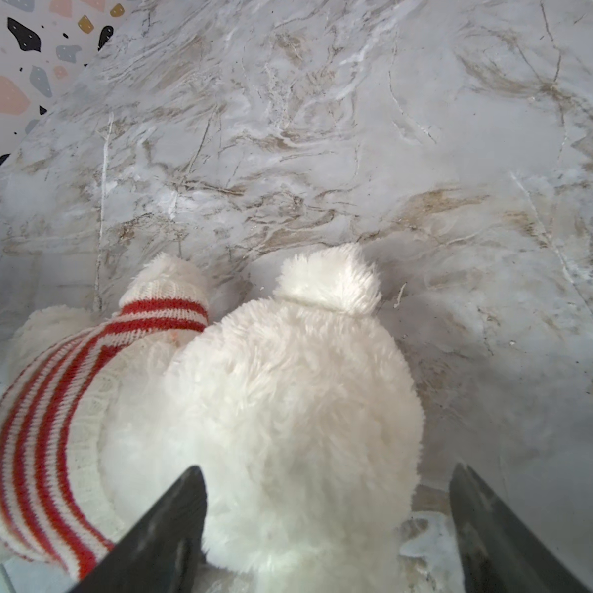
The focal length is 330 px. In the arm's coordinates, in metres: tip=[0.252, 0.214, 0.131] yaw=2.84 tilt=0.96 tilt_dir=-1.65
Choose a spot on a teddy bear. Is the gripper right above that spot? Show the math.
Teddy bear: pixel (274, 398)
Where the gripper would land: (351, 480)
Gap right in the image: about -0.026 m
Gap up in the image: about 0.026 m
Image right, in the arm's axes = (cos(yaw), sin(yaw)) = (cos(2.84), sin(2.84)) = (-0.955, 0.297)
Image up, in the arm's axes = (-sin(yaw), cos(yaw)) = (-0.297, -0.955)
Move = gap right * image right + gap up * image up = -0.026 * (-0.955, 0.297) + 0.026 * (-0.297, -0.955) = (0.017, -0.033) m
New position = tip + move = (0.252, 0.214) + (0.017, -0.033) = (0.269, 0.181) m
Distance to move = sqrt(0.017^2 + (-0.033)^2) = 0.037 m
Lined up (within 0.02 m)? 0.037 >= 0.02, so no
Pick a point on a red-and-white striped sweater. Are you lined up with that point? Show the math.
Red-and-white striped sweater: pixel (34, 513)
Where the gripper would land: (351, 480)
Gap right in the image: about -0.150 m
Gap up in the image: about -0.012 m
Image right, in the arm's axes = (cos(yaw), sin(yaw)) = (cos(2.84), sin(2.84)) = (-0.955, 0.297)
Image up, in the arm's axes = (-sin(yaw), cos(yaw)) = (-0.297, -0.955)
Move = gap right * image right + gap up * image up = -0.150 * (-0.955, 0.297) + (-0.012) * (-0.297, -0.955) = (0.147, -0.033) m
New position = tip + move = (0.252, 0.214) + (0.147, -0.033) = (0.399, 0.181) m
Distance to move = sqrt(0.147^2 + (-0.033)^2) = 0.151 m
Lined up (within 0.02 m)? 0.151 >= 0.02, so no
